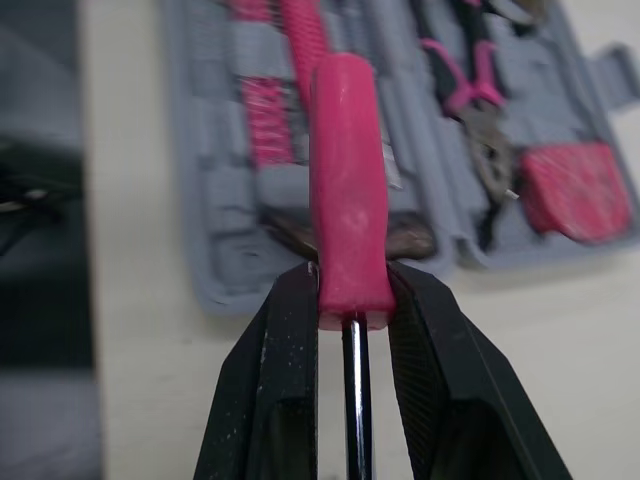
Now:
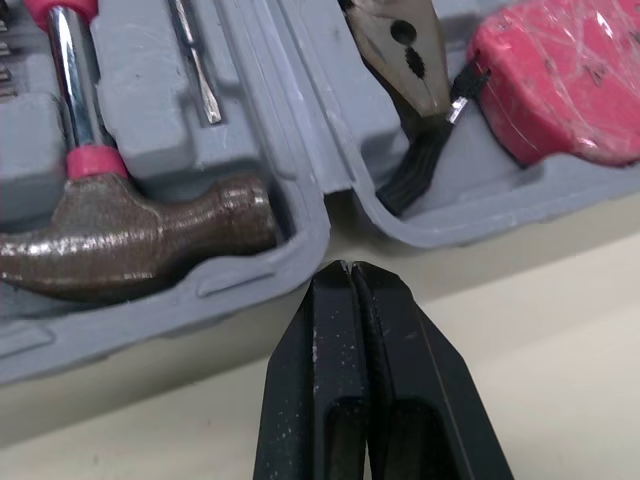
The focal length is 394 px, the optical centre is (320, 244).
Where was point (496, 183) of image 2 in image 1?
[523, 239]
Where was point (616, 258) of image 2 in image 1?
[573, 286]
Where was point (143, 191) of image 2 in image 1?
hidden
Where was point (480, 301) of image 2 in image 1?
[507, 297]
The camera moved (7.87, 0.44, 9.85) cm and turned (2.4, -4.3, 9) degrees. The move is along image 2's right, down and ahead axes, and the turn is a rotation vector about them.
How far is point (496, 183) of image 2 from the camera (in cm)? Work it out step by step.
Same point in image 1: (523, 239)
Lens distortion: small
With the camera's turn undone = (523, 239) rotated by (-2.4, 4.3, -9) degrees = (559, 220)
Disparity in x = 559 - 496 = 63 px
Pixels from centre = 559 - 320 = 239 px
Depth = (focal length * move right - pixels from centre * move ahead) / disparity = (394 * 7.87 - 239 * 9.85) / 63 = (3100.78 - 2354.15) / 63 = 746.63 / 63 = 11.9 cm
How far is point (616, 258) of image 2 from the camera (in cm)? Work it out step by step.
Same point in image 1: (573, 286)
Lens distortion: small
With the camera's turn undone = (573, 286) rotated by (-2.4, 4.3, -9) degrees = (623, 261)
Disparity in x = 623 - 616 = 7 px, too small to triangulate
Depth: about 11.5 cm
